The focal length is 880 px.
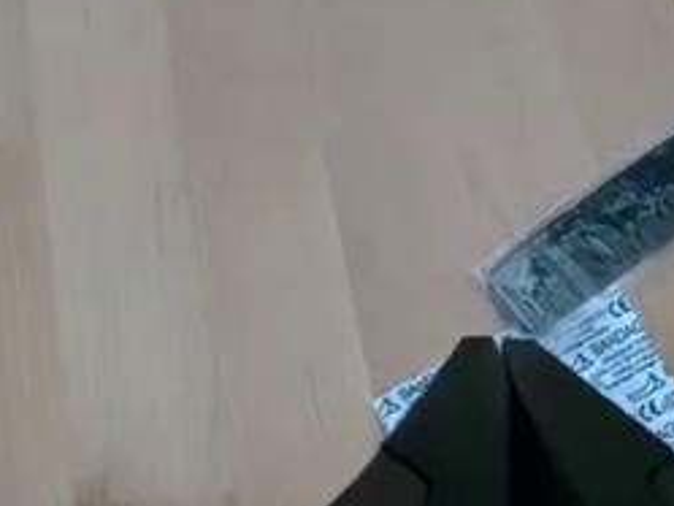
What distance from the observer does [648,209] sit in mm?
295

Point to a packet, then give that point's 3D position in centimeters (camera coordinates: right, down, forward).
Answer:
(604, 358), at (8.8, 3.5, 28.2)

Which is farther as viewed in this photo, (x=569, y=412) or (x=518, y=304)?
(x=518, y=304)

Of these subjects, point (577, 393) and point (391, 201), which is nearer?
point (577, 393)

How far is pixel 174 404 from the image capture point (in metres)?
0.282

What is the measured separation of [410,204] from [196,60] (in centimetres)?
9.3

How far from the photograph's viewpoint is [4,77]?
0.317m

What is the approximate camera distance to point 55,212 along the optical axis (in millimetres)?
302

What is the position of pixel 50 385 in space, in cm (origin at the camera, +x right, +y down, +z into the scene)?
(-8.8, 4.1, 28.5)

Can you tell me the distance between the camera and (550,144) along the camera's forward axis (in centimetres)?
30.4

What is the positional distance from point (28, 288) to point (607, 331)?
18.9 centimetres

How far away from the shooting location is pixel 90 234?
0.981 feet

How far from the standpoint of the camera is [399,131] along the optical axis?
1.007 ft

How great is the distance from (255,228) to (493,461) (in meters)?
0.230

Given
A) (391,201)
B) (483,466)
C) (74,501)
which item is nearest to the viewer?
(483,466)

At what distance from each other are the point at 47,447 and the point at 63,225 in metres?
0.072

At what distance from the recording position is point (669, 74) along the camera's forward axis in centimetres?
31.1

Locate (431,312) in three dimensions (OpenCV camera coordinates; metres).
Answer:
(0.032, 0.019, 0.287)
